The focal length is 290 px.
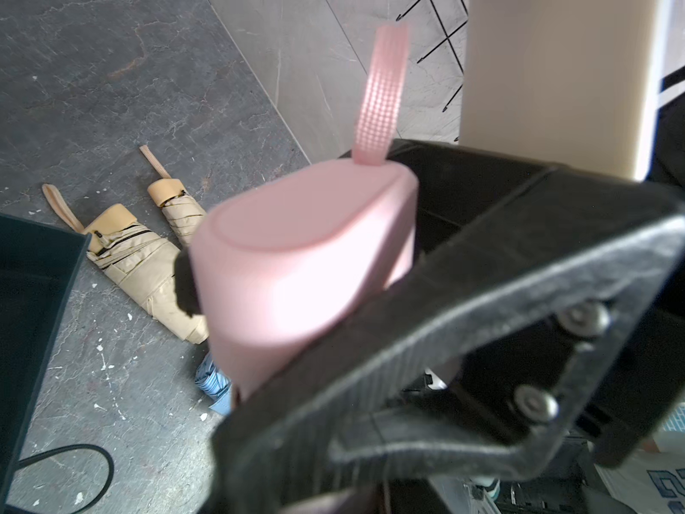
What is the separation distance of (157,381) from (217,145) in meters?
0.337

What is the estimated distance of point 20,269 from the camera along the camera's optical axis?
0.142 m

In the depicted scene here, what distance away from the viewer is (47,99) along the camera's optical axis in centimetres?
29.4

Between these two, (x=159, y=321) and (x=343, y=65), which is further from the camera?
(x=343, y=65)

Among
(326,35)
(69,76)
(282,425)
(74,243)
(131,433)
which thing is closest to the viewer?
(282,425)

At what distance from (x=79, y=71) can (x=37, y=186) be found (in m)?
0.160

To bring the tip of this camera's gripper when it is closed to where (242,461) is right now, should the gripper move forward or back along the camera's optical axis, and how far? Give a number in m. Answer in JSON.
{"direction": "back", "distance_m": 0.060}

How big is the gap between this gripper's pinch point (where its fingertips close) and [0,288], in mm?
179

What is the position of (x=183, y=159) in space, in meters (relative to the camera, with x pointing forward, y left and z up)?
(0.404, 0.235, 0.135)

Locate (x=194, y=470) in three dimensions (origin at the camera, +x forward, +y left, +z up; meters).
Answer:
(0.308, 0.160, -0.214)

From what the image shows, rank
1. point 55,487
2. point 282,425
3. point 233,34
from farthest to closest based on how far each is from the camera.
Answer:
1. point 233,34
2. point 55,487
3. point 282,425

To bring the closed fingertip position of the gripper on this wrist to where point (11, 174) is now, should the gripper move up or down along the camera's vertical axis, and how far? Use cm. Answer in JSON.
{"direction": "up", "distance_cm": 12.2}

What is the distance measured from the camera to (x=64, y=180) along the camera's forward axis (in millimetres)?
287

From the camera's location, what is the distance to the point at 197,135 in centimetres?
43.4

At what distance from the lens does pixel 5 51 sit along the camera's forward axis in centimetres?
27.7

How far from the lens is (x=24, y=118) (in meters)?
0.274

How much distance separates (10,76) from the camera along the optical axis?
275mm

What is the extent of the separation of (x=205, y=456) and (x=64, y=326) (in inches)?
7.62

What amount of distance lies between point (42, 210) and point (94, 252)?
6.8cm

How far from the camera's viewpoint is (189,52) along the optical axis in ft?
1.553

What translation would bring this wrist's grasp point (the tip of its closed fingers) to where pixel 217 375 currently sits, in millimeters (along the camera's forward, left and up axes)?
(221, 135, -77)

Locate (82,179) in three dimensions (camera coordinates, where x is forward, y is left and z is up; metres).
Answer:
(0.300, 0.291, 0.081)

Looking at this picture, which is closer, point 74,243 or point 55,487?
point 74,243

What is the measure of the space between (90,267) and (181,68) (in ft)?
1.129

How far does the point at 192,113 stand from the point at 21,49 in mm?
191

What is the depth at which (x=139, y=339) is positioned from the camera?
11.85 inches

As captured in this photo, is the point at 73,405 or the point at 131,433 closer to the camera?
the point at 73,405
